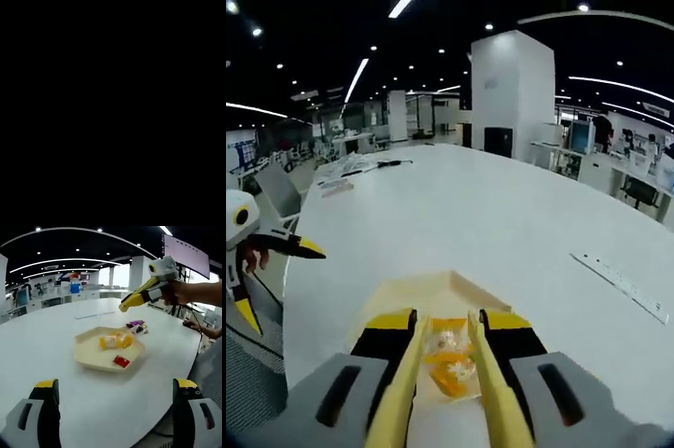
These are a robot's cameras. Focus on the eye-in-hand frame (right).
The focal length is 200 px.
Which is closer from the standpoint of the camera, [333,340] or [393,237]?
[333,340]

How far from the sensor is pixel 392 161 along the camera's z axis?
1.08 metres

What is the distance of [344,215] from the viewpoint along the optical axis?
0.56 metres

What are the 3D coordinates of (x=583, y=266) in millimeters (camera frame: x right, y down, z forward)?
(286, 90, 345)

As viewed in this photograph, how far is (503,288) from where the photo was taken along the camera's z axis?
31.7 centimetres

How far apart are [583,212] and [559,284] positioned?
37.2 cm

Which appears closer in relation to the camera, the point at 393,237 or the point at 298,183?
the point at 393,237

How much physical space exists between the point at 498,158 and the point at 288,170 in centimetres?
659.6

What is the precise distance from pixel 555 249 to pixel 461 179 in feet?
1.71

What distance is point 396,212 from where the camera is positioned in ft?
1.83

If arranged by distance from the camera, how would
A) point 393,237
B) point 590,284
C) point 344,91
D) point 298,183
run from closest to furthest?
point 590,284
point 393,237
point 298,183
point 344,91

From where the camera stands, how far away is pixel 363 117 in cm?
560.0

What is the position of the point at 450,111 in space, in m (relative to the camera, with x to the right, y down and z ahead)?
(0.015, -3.588, 5.577)

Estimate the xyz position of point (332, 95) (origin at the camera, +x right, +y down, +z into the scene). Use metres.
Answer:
(-3.931, -4.357, 4.702)

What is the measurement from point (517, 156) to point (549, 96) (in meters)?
1.33

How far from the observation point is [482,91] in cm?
270.3

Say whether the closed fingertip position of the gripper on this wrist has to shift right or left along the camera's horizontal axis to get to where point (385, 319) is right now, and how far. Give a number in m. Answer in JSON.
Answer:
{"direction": "left", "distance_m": 0.043}

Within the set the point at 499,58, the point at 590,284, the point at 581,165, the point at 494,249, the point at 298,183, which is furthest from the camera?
the point at 298,183

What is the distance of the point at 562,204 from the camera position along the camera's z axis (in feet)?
1.99

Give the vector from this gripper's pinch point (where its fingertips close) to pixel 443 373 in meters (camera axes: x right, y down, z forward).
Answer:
(-0.019, 0.114, 0.050)

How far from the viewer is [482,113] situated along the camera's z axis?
113.48 inches

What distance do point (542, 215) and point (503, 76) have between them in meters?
2.81

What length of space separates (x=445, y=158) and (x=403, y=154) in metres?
0.37

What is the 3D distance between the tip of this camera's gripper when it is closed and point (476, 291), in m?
0.16

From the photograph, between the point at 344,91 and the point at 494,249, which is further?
the point at 344,91

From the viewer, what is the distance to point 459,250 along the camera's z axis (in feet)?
1.35

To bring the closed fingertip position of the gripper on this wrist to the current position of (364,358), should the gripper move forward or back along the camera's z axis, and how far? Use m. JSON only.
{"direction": "back", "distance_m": 0.071}
